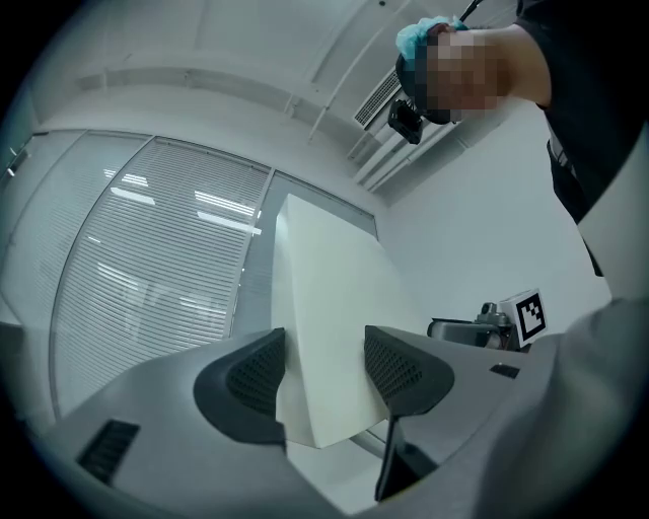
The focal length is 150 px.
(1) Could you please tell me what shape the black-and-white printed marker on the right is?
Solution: Roughly square
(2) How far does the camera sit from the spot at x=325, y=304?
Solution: The depth is 0.11 metres.
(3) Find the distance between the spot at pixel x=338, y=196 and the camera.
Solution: Its depth is about 1.38 metres.
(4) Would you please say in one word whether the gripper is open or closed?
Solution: Open
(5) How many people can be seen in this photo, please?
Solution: There is one person in view.
